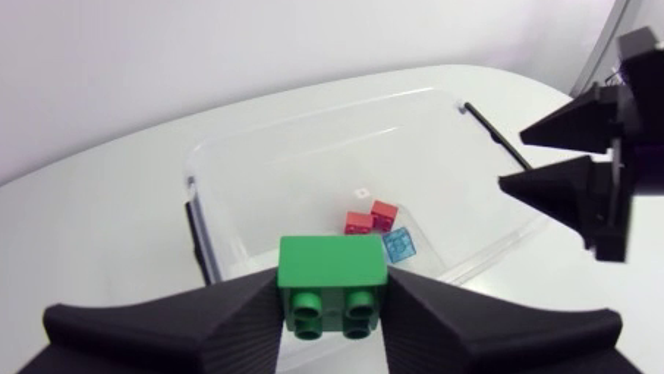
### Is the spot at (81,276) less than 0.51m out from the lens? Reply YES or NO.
YES

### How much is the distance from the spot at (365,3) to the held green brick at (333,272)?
0.578m

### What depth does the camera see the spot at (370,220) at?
0.397m

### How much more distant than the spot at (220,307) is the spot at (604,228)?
0.078m

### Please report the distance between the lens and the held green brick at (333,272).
0.097m

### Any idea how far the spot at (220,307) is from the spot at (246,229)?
0.298m

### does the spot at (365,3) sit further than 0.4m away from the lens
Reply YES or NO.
YES

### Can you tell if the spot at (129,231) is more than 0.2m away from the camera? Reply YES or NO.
YES

